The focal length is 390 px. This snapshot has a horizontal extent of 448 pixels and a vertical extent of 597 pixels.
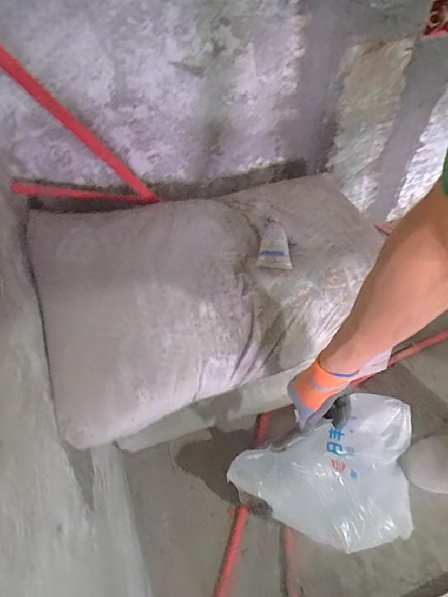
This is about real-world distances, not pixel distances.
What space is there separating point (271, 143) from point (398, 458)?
0.73 m

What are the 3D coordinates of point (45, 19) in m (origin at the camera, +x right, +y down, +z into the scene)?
(-0.247, -0.387, 0.539)

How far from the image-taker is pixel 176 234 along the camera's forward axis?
66.9 cm

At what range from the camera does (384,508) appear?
2.394 ft

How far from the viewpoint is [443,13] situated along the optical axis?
0.78m

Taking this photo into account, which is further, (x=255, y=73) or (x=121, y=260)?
(x=255, y=73)

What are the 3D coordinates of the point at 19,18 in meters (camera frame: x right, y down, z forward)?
(-0.274, -0.376, 0.521)

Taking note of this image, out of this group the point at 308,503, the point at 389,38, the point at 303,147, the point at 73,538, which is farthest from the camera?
the point at 303,147

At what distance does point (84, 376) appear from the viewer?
1.770ft

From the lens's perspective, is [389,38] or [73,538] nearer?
[73,538]

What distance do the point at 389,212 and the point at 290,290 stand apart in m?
0.74

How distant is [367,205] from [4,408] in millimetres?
1060

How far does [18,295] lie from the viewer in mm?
533

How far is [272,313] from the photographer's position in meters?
0.62

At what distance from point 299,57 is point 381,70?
0.21 metres

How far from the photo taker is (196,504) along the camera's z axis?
80.3 centimetres

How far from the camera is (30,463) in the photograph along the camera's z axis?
40.1cm

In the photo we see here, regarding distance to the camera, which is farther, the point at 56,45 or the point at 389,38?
the point at 389,38

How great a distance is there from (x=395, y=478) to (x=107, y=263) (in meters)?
0.70

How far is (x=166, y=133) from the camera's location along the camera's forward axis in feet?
2.54

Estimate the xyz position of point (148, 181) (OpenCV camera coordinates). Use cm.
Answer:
(-16.1, -24.8, 82.9)

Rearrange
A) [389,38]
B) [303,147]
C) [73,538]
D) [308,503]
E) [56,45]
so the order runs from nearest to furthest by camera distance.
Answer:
[73,538] → [56,45] → [308,503] → [389,38] → [303,147]

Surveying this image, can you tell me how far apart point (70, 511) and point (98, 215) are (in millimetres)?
470
